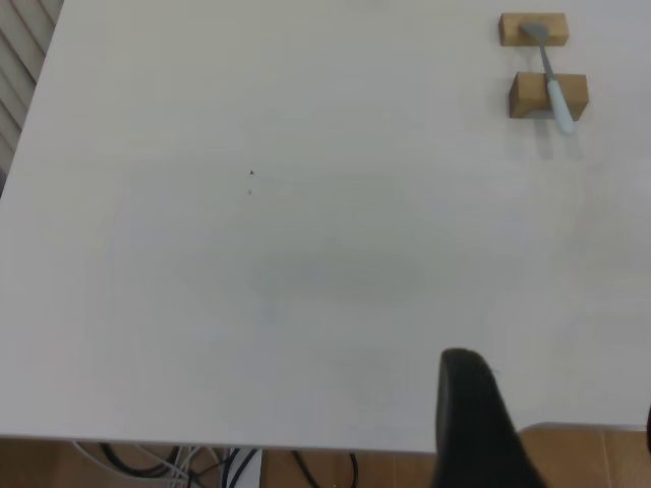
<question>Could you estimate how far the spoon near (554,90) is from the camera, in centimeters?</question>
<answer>Roughly 54.2 centimeters from the viewpoint.</answer>
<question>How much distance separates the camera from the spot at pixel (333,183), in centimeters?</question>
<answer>About 55.2 centimeters from the camera.</answer>
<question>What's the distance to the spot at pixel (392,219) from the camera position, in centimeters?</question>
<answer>53.4 centimeters, roughly.</answer>
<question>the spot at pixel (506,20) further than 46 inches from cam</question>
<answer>no</answer>
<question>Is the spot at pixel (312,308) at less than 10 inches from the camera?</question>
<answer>no</answer>
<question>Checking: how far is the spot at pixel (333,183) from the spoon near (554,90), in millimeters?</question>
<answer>Best guess: 207 millimeters.</answer>
